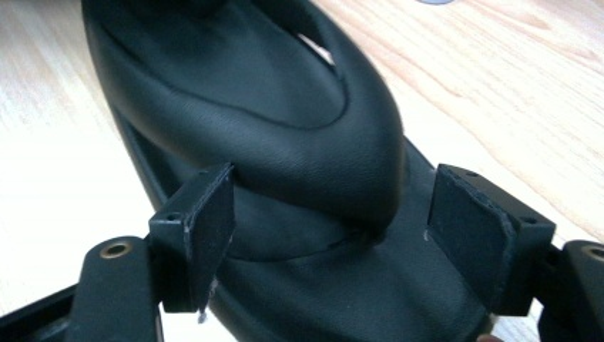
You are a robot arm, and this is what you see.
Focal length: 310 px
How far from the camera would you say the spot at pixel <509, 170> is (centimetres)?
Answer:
16.3 centimetres
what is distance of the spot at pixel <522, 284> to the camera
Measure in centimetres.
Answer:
7.0 centimetres
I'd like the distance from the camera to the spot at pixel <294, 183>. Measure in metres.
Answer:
0.102 metres
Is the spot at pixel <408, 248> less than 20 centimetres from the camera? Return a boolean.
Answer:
true
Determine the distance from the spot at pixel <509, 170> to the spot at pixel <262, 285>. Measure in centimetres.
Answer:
14.1 centimetres
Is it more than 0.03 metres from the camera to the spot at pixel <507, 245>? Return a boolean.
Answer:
true
